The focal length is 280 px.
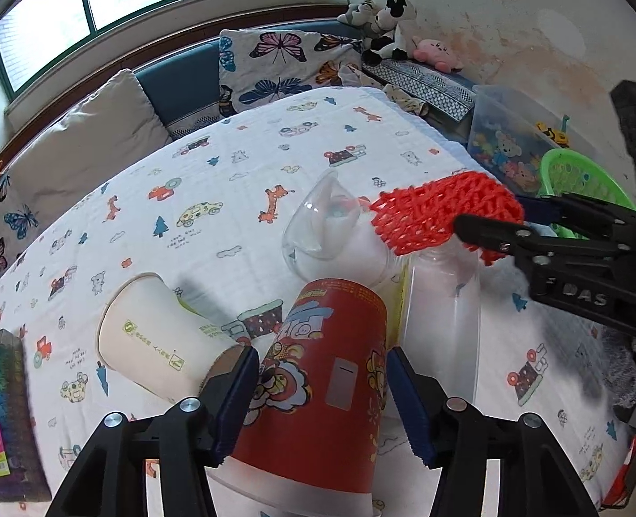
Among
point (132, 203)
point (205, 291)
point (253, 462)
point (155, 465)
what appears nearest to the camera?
point (253, 462)

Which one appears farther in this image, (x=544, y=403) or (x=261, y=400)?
(x=544, y=403)

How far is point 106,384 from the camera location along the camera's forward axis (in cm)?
16.4

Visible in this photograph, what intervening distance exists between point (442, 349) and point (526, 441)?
134mm

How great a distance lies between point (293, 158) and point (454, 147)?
213 mm

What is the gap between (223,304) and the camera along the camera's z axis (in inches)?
8.00

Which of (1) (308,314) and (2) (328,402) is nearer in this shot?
(2) (328,402)

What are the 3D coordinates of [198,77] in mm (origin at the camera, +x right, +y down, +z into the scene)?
(-446, -690, 802)

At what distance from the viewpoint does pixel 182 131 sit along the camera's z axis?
2.970ft

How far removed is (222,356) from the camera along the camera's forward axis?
130mm

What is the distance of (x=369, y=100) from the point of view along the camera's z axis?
392mm

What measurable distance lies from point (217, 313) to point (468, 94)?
40.14 inches

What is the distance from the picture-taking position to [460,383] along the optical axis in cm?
16.1

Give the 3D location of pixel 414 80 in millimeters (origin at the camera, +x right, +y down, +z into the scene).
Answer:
(377, -723, 889)

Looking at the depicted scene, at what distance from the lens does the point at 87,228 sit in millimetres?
269

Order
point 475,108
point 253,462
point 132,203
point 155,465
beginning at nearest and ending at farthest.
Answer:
point 253,462 < point 155,465 < point 132,203 < point 475,108

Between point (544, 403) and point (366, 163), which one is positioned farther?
point (366, 163)

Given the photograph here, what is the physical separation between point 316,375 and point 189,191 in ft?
0.845

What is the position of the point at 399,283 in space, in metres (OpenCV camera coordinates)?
(0.063, 0.019, 0.208)

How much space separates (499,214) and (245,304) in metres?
0.188

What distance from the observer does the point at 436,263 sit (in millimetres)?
214

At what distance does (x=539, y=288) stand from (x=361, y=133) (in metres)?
0.302

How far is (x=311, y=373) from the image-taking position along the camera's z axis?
108 millimetres
